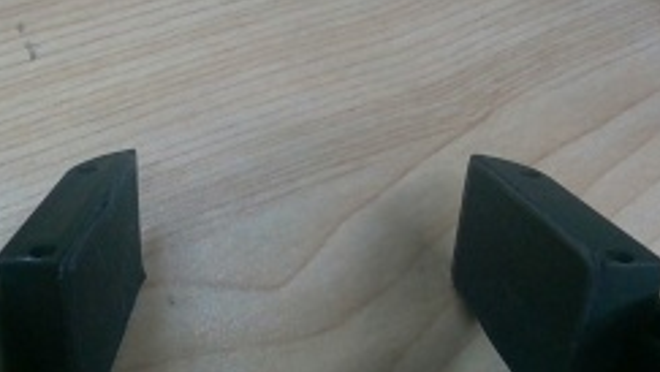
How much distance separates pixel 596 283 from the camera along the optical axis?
0.228 feet

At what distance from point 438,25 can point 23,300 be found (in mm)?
111

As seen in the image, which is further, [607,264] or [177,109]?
[177,109]

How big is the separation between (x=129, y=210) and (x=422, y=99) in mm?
71

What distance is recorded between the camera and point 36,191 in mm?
107

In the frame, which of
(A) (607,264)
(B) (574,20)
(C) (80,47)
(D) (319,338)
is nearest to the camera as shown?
(A) (607,264)

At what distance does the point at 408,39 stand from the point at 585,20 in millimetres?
43

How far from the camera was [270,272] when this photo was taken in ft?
0.352

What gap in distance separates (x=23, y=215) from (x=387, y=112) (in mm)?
76

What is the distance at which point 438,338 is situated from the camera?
0.106m

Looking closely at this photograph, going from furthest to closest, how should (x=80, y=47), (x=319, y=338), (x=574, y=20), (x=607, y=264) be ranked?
1. (x=574, y=20)
2. (x=80, y=47)
3. (x=319, y=338)
4. (x=607, y=264)

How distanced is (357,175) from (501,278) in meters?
0.041

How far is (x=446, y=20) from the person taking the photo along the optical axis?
142mm

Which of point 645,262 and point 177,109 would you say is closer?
point 645,262

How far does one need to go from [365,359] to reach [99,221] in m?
0.053

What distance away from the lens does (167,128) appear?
4.65 inches

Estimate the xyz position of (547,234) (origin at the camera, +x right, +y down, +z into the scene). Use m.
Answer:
(0.026, 0.006, 0.077)

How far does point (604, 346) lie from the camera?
0.236ft

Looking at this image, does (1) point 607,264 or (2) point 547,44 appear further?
(2) point 547,44

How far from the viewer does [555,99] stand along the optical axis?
0.135m

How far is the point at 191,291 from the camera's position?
4.06 inches

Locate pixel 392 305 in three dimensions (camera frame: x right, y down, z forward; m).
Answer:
(0.011, 0.021, 0.108)

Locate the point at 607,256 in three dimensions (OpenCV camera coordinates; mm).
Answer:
(30, 8, 70)
